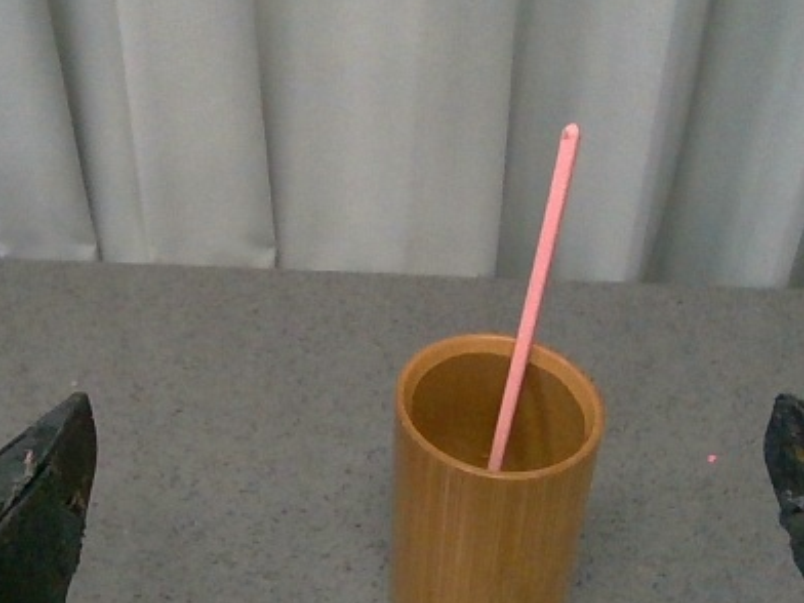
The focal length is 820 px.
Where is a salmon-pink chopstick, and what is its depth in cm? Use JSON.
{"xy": [567, 148], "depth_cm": 33.7}
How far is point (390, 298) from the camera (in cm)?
59.9
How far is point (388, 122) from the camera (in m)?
0.570
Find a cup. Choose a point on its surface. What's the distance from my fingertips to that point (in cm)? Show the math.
Where the fingertips would meet: pixel (411, 415), depth ≈ 10.0 cm
Cup: pixel (485, 540), depth ≈ 31.1 cm
Ahead = object depth - fingertip depth = 31.1 - 10.0 = 21.1 cm
Right of the fingertips ≈ 4.5 cm
Down from the fingertips ≈ 9.6 cm
Straight-line distance = sqrt(ahead^2 + right^2 + down^2) = sqrt(21.1^2 + 4.5^2 + 9.6^2) = 23.6 cm
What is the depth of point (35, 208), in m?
0.620
